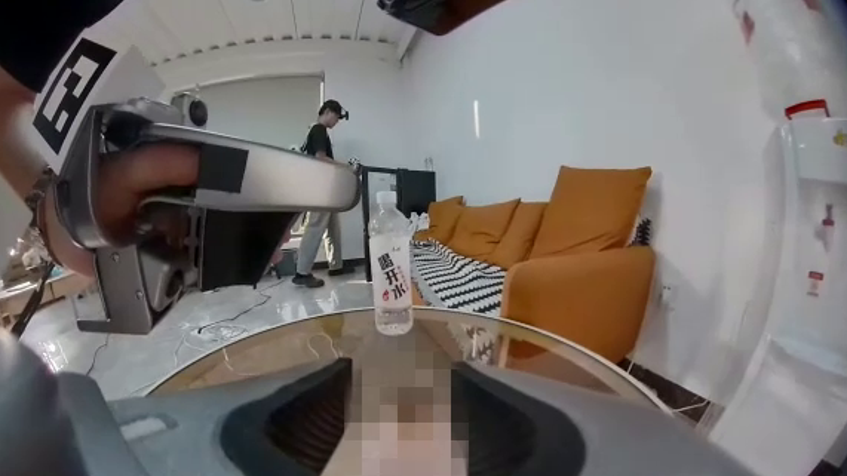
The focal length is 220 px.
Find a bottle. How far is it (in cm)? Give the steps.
Location: (389, 235)
Endpoints: (389, 191), (392, 334)
Size in pixels = sqrt((392 - 389)^2 + (334 - 191)^2) = 143 px
True size ≈ 24.2 cm
Depth = focal length * true size / size in pixels = 220 * 24.2 / 143 = 37.2 cm
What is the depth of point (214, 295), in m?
1.878
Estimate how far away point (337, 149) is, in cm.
265.1
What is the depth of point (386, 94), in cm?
263.5
